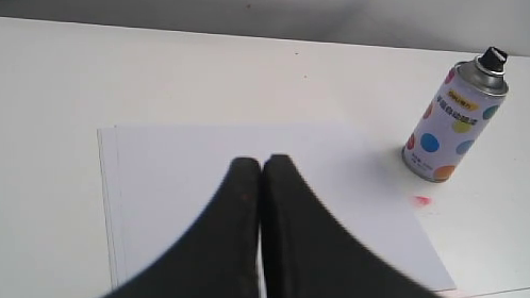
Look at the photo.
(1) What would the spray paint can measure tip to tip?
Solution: 0.167 m
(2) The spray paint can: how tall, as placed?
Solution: 0.157 m
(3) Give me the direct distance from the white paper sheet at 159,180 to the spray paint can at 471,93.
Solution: 0.326 m
